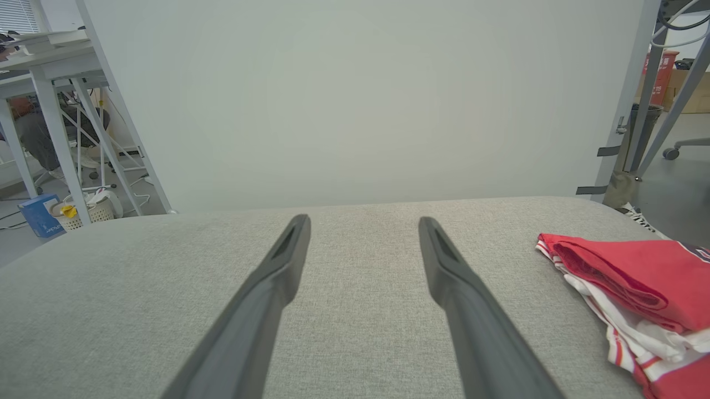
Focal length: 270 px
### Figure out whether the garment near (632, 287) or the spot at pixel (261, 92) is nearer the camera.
garment near (632, 287)

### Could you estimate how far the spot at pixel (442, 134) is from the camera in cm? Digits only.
55.2

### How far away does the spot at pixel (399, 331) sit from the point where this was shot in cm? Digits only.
23.5

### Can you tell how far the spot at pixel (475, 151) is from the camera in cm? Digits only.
56.1

